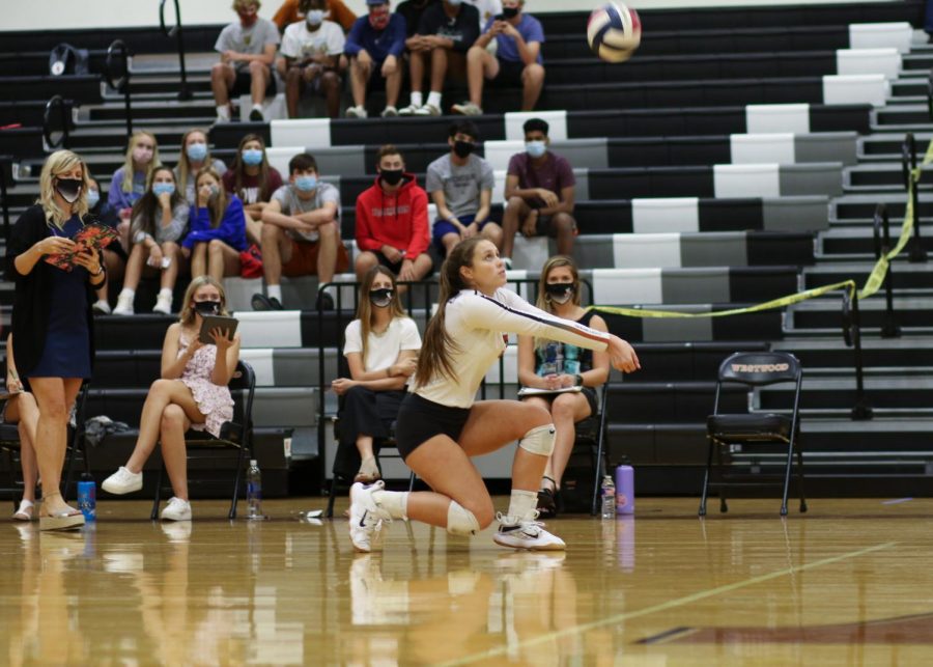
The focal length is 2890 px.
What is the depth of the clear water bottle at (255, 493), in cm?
1431.9
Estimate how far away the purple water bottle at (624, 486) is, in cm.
1411.5
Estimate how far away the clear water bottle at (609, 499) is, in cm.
1397.1
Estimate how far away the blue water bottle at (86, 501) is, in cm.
1414.5
